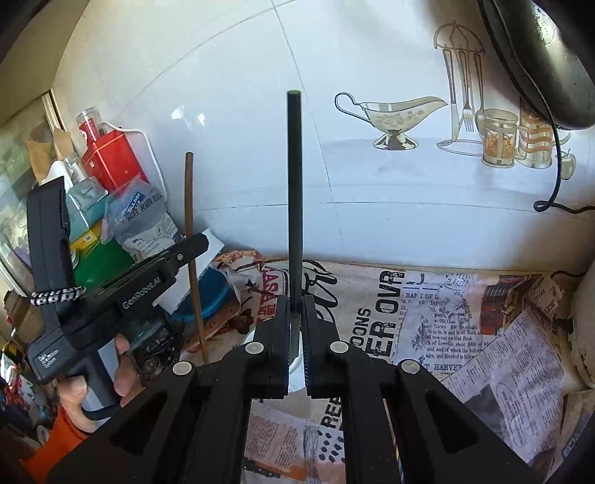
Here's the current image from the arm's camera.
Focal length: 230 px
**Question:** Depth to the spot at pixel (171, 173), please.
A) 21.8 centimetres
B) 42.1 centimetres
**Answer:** B

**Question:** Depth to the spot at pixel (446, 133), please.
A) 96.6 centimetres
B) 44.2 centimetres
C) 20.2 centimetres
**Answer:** C

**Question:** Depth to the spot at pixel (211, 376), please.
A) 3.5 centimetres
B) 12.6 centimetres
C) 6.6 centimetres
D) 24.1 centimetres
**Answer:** C

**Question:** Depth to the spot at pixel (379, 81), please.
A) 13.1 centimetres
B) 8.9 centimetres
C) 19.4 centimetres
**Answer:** C

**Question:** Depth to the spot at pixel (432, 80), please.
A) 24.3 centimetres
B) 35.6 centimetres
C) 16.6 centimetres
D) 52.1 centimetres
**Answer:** C

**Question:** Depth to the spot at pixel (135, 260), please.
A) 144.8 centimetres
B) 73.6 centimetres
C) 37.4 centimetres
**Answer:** C

